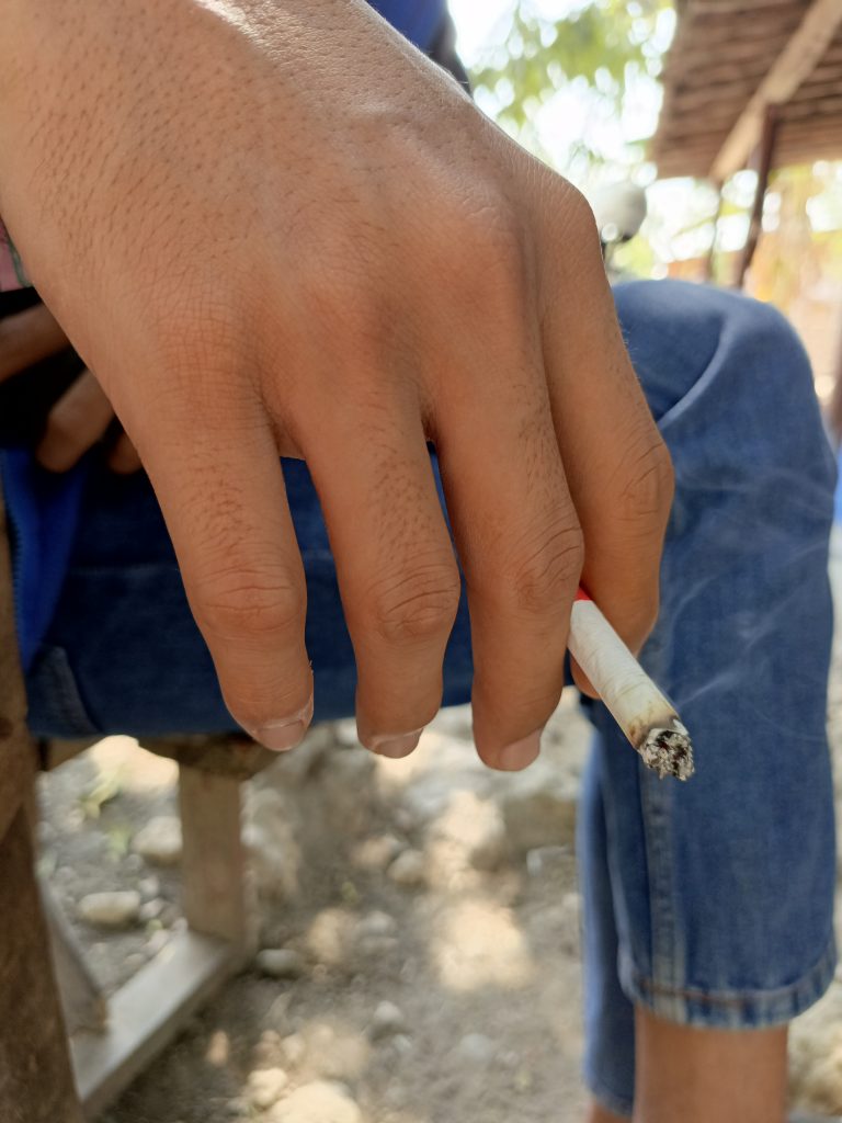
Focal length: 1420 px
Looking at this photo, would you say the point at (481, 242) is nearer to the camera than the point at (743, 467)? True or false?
True.
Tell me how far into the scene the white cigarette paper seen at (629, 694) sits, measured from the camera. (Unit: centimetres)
22.7 cm.
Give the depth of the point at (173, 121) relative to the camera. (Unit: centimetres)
22.6 cm.
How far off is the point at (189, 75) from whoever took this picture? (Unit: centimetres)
22.7 cm.
